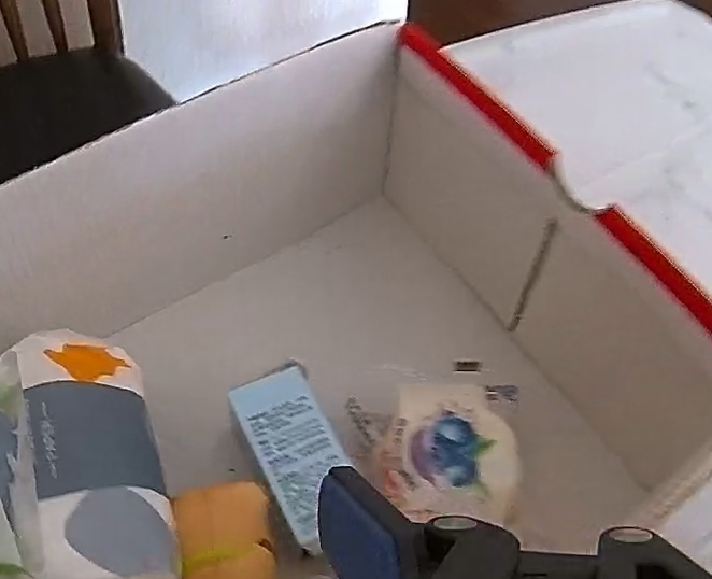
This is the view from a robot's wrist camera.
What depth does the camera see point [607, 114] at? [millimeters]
~476 mm
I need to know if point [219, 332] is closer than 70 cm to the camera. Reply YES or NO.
YES
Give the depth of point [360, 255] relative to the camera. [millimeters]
~393 mm
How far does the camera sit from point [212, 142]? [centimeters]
~30.9 cm
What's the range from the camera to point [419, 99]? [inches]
~13.6 in
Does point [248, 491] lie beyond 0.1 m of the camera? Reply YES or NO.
YES
